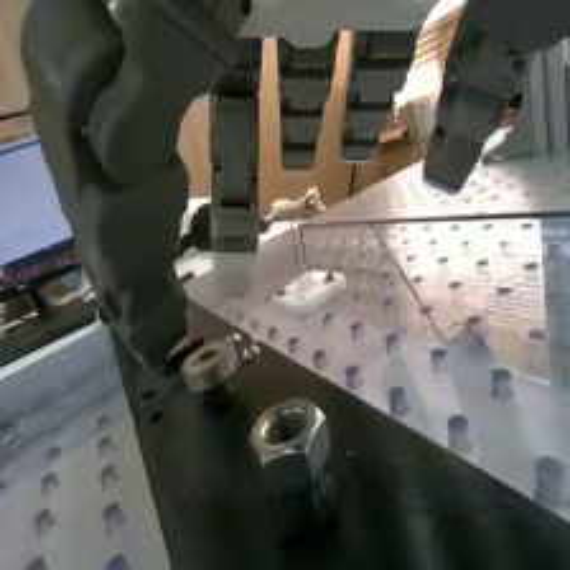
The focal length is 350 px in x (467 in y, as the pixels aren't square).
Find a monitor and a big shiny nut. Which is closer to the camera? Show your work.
Monitor: pixel (36, 243), depth ≈ 85.0 cm
Big shiny nut: pixel (288, 451), depth ≈ 8.2 cm
Compare the depths: 8.2 < 85.0
Answer: big shiny nut
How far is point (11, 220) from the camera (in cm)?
83.2
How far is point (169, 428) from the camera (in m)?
0.146
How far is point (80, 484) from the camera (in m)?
0.147
